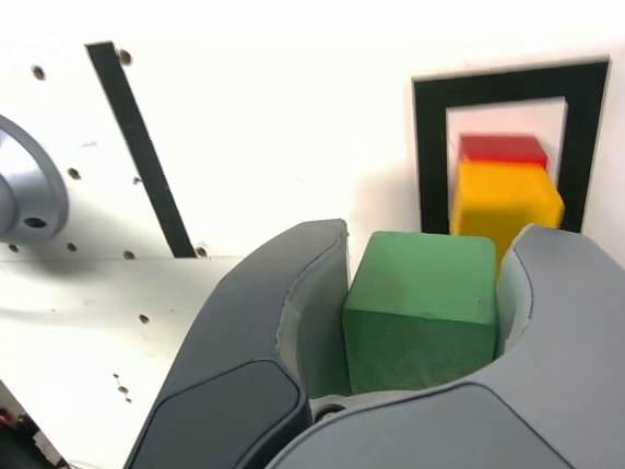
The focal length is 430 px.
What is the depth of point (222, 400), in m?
0.07
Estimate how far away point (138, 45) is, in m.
0.25
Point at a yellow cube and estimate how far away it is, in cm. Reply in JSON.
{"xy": [500, 197], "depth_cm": 17.7}
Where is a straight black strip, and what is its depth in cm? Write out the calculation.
Pixel: (103, 54)
Opposite edges: (98, 43), (184, 257)
Size in the image = √((184 − 98)² + (257 − 43)²) = 231 px
Physical size ≈ 14.8 cm
Depth = focal length × physical size ÷ size in the image = 430 × 14.8 ÷ 231 = 27.5 cm
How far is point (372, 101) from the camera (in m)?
0.24
